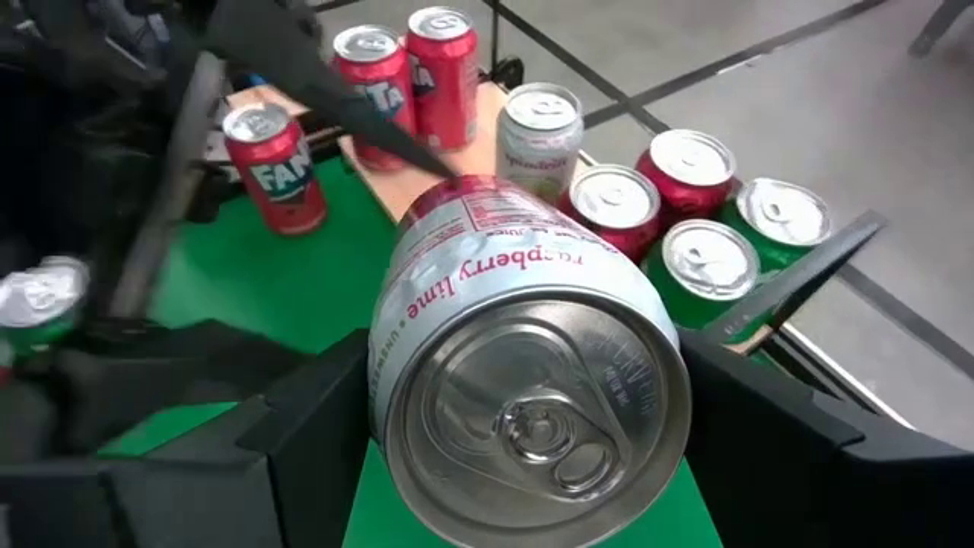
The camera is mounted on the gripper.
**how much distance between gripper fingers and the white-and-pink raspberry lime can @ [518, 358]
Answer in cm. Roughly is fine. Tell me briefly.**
About 3cm straight-line.

